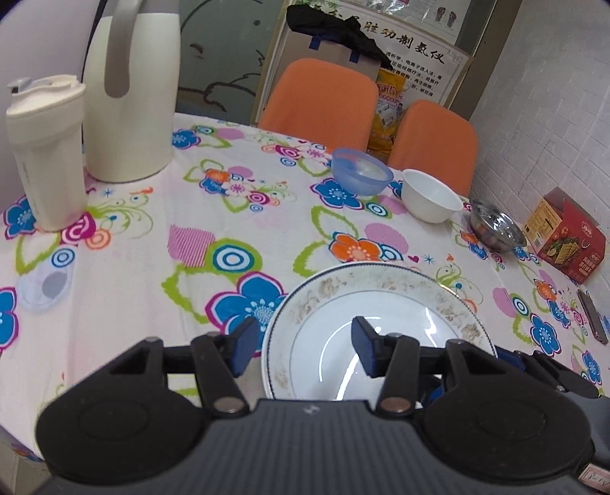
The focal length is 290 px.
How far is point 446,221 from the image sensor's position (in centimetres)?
46.3

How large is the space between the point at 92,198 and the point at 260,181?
0.736 ft

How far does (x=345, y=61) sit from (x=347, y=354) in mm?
1188

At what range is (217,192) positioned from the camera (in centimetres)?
32.2

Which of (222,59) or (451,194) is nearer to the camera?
(451,194)

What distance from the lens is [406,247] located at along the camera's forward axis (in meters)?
0.360

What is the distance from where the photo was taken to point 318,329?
0.204 m

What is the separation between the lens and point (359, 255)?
1.047 ft

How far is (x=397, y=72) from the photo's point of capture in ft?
3.774

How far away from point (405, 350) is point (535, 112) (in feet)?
4.086

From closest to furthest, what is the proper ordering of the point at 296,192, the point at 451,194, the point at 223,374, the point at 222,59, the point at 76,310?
1. the point at 223,374
2. the point at 76,310
3. the point at 296,192
4. the point at 451,194
5. the point at 222,59

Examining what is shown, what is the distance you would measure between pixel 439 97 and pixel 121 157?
4.829 feet

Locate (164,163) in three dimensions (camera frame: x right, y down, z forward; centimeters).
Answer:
(-20.1, -12.1, 32.9)

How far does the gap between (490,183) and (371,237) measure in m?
1.024

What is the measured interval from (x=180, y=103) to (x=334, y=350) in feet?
5.328

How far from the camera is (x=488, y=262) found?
0.409 metres

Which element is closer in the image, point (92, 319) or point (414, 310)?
point (92, 319)

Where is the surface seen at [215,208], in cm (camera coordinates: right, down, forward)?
(-11.1, -5.1, 30.3)

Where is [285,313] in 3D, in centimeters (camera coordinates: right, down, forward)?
(-2.0, 4.1, 18.8)

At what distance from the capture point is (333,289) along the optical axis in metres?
0.219

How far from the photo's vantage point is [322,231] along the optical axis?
1.089ft

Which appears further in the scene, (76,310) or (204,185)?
(204,185)

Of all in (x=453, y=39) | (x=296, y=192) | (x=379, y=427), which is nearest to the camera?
(x=379, y=427)
